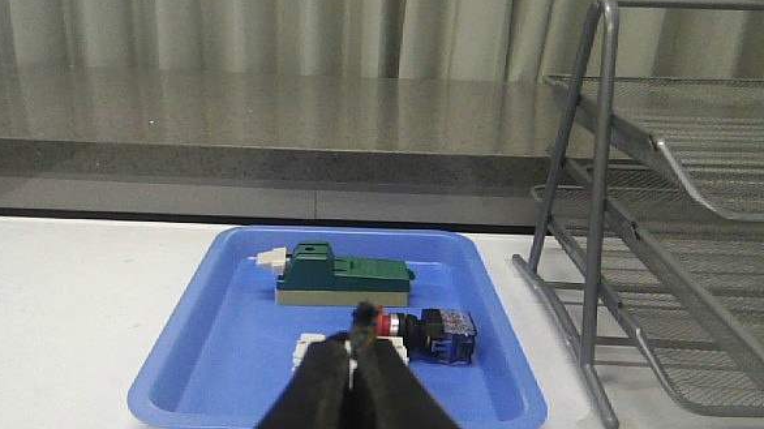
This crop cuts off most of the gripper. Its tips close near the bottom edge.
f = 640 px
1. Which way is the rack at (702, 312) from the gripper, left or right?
Right.
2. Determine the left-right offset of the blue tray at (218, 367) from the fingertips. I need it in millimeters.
Left: 88 mm.
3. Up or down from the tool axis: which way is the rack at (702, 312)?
Down.
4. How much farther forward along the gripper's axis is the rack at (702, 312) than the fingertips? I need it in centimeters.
19 cm.
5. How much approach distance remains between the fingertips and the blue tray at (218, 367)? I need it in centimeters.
30 cm.
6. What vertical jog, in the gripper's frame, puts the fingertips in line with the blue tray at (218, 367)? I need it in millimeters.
Down: 177 mm.
